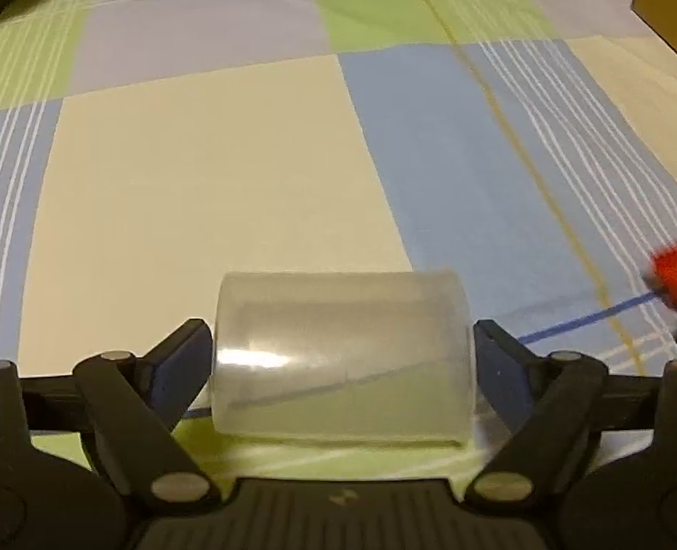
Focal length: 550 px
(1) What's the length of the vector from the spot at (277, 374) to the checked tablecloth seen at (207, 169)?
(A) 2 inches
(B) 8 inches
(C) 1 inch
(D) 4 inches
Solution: (D)
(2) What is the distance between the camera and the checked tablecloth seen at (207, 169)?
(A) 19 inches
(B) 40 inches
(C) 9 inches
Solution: (C)
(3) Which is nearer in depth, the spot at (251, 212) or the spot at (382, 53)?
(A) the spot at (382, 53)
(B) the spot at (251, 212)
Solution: (B)
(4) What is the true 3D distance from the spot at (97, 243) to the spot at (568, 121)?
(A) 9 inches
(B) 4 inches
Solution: (A)
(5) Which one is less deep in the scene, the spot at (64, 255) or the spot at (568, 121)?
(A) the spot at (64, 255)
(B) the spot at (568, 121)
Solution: (A)
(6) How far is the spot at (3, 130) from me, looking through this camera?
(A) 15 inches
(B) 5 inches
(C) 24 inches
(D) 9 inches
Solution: (D)
